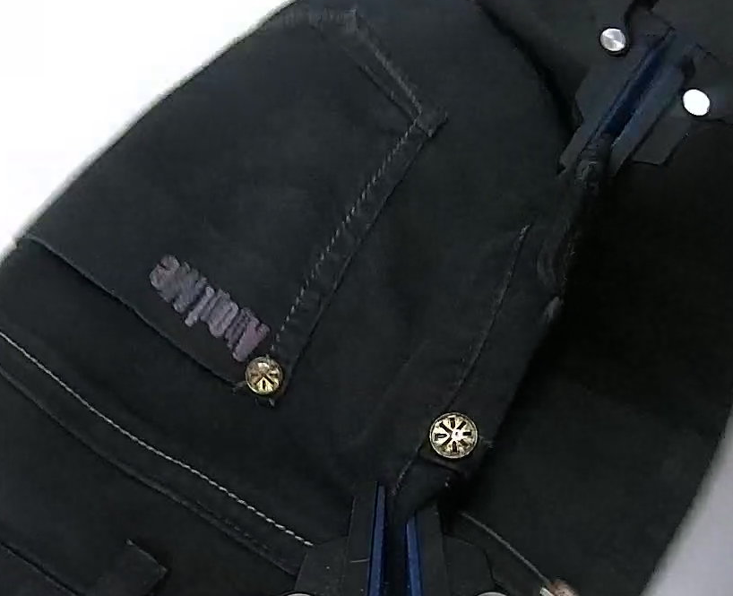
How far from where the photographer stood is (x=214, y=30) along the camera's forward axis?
0.368m

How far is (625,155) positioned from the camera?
18.8 centimetres

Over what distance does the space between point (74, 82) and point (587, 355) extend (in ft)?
1.275

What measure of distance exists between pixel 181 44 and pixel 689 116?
0.337 m

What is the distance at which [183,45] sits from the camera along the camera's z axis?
36.2 centimetres

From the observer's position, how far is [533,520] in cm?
17.7

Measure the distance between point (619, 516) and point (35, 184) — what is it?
35.8cm

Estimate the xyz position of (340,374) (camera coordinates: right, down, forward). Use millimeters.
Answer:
(-9, 26, 188)

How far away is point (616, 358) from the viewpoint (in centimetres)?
20.6

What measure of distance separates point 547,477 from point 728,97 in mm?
150

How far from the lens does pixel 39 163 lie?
311mm

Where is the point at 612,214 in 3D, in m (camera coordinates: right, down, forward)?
(0.108, -0.039, 0.231)

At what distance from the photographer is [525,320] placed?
176mm

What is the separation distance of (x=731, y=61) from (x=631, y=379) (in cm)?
12.8

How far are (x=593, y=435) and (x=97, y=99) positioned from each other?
36.2 centimetres

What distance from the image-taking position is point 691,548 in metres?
0.171

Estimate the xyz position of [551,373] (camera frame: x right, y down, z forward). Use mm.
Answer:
(71, 28, 205)

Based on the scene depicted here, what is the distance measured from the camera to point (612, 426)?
19.4 centimetres
